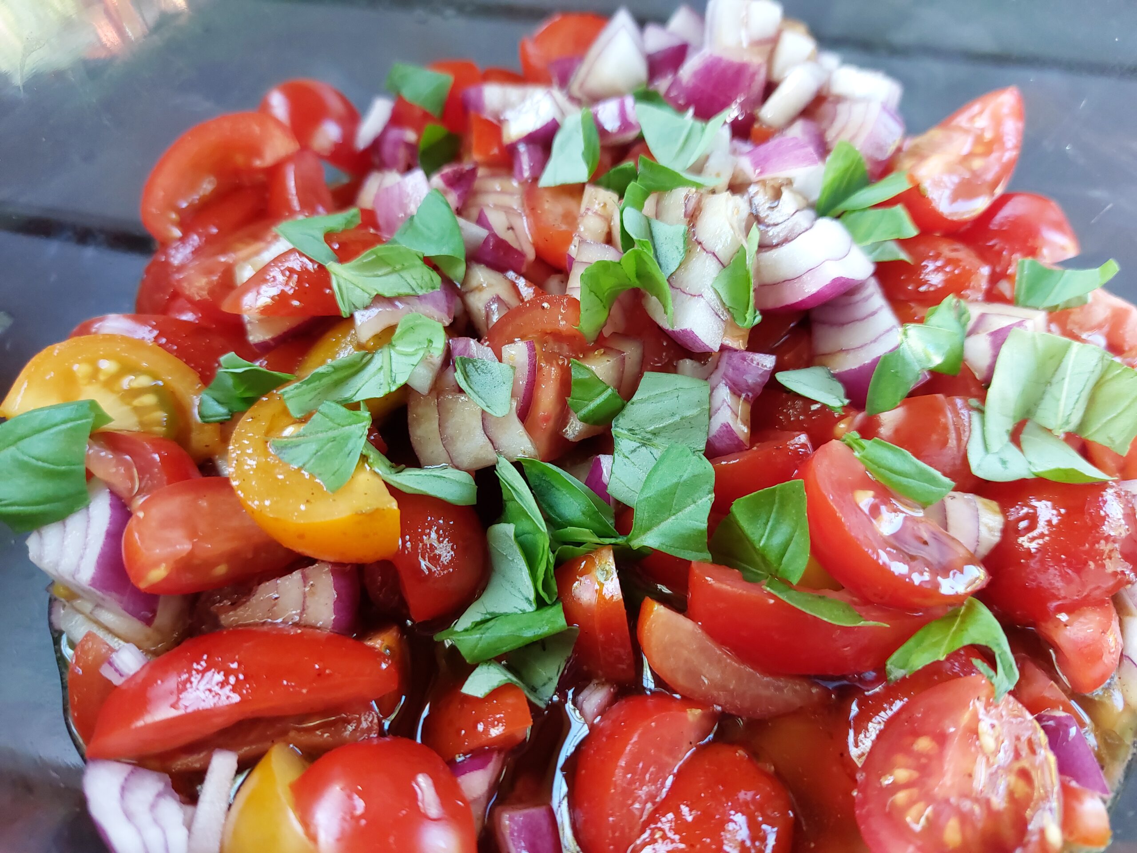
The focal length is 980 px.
the red tomato wedge at (236, 687) length estimate:
4 cm
the green basil leaf at (368, 368) length estimate:
3 cm
the yellow tomato slice at (306, 496) length estimate:
3 cm
est. distance the diced onion piece at (854, 336) to the chopped red onion at (93, 555):
12 cm
the green basil leaf at (368, 368) z distance from camera:
15 cm
the yellow tomato slice at (306, 496) camera depth:
14 cm
